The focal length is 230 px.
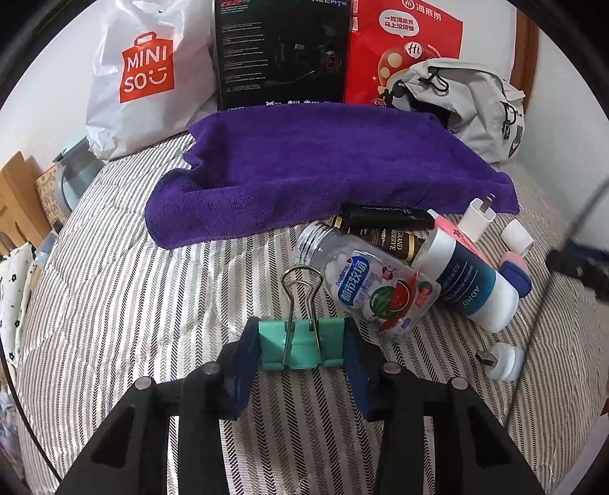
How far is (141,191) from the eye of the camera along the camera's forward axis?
20.9cm

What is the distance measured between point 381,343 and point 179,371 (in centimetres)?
11.2

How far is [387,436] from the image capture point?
46mm

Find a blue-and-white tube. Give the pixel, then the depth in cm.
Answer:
[468,282], 10.5 cm

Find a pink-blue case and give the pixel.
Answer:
(516, 270)

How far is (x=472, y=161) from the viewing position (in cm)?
21.6

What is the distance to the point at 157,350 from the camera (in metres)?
0.112

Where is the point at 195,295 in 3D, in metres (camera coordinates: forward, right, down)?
(0.135, -0.066, 0.020)

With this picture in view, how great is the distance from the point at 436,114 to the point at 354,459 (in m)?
0.459

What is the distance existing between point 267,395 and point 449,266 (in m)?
0.117

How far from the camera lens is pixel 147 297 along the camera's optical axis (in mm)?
133

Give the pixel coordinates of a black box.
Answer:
[282, 53]

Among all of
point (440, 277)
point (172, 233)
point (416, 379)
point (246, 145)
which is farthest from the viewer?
point (246, 145)

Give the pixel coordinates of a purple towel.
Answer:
(324, 171)

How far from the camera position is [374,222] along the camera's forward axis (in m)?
0.154

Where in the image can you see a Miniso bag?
(149, 76)

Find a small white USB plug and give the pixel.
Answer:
(502, 360)

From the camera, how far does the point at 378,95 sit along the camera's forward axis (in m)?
0.302

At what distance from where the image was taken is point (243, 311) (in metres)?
0.130

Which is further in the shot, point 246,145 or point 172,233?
point 246,145

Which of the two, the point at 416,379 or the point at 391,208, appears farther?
the point at 391,208

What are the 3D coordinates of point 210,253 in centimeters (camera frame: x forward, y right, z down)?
(15.5, -6.3, -0.8)

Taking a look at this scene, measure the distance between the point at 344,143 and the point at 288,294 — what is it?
0.209m
